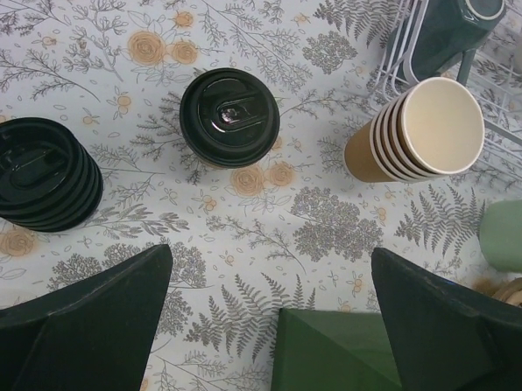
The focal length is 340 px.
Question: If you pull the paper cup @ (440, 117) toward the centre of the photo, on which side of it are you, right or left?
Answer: left

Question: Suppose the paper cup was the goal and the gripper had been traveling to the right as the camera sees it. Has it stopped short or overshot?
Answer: stopped short

